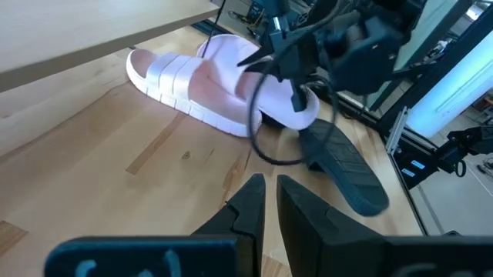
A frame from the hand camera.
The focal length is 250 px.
From the camera's view, can you rule out the pink slide at (x=229, y=48) being to the right of the black slide at (x=340, y=161)?
A. yes
B. no
A
To guard the black slide at (x=340, y=161) against a sideways collision with the pink slide at (x=229, y=48), on which side of the black slide at (x=340, y=161) should a bumper go, right or left?
A. left
B. right
A
